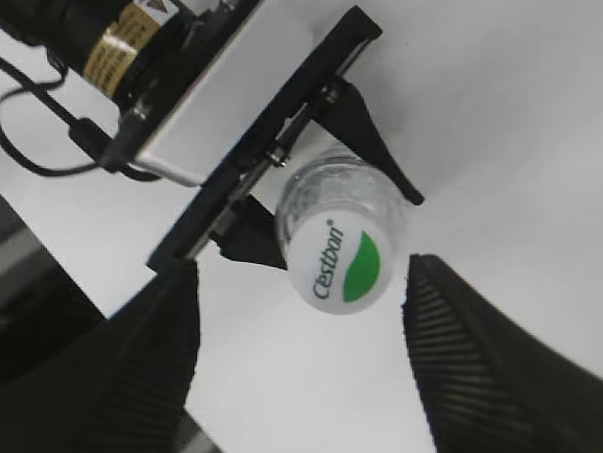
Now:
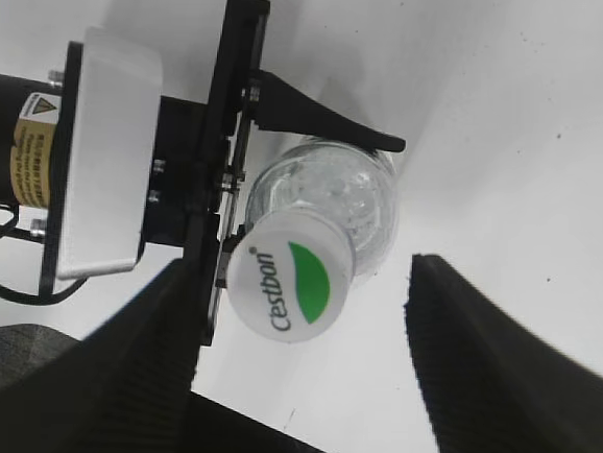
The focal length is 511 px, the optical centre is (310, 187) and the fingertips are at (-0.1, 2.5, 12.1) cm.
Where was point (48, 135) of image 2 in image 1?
[150, 30]
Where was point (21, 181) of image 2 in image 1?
[102, 55]
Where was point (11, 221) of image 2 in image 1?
[53, 84]
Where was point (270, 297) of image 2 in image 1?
[323, 267]
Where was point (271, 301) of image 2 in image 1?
[323, 270]
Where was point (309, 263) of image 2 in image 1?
[369, 255]
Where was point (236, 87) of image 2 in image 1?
[319, 82]
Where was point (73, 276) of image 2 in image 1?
[148, 165]
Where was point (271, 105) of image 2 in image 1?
[342, 115]
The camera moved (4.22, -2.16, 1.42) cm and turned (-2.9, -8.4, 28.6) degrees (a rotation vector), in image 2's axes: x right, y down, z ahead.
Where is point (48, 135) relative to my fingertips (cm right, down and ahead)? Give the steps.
Same point in image 1: (150, 30)
Lens distortion: small
With the camera's turn undone = (150, 30) rotated by (2.9, 8.4, -28.6) degrees = (166, 85)
Shift in x = 166 − 48 = 118 px
Pixels from centre = 166 − 310 = -144 px
Depth = (focal length × move right − pixels from centre × move ahead) / shift = (511 × 4.22 − (-144) × 1.42) / 118 = (2156.42 − (-204.48)) / 118 = 2360.9 / 118 = 20.0 cm
Right of the camera = (x − centre x) × depth / focal length = (48 − 310) × 20.0 / 511 = -10.3 cm
Down from the camera = (y − centre y) × depth / focal length = (135 − 187) × 20.0 / 511 = -2.0 cm
From the fingertips = (right, down, depth) − fingertips = (-10.3, -2.0, 20.0) − (-0.1, 2.5, 12.1) = (-10.2, -4.5, 7.9) cm
Between the fingers? no
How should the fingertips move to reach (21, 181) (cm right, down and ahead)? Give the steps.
Same point in image 1: (102, 55)
Lens distortion: small
With the camera's turn undone = (102, 55) rotated by (2.9, 8.4, -28.6) degrees = (139, 129)
Shift in x = 139 − 21 = 118 px
Pixels from centre = 139 − 310 = -171 px
Depth = (focal length × move right − pixels from centre × move ahead) / shift = (511 × 4.22 − (-171) × 1.42) / 118 = (2156.42 − (-242.82)) / 118 = 2399.24 / 118 = 20.3 cm
Right of the camera = (x − centre x) × depth / focal length = (21 − 310) × 20.3 / 511 = -11.5 cm
Down from the camera = (y − centre y) × depth / focal length = (181 − 187) × 20.3 / 511 = -0.2 cm
From the fingertips = (right, down, depth) − fingertips = (-11.5, -0.2, 20.3) − (-0.1, 2.5, 12.1) = (-11.4, -2.7, 8.2) cm
Between the fingers? no
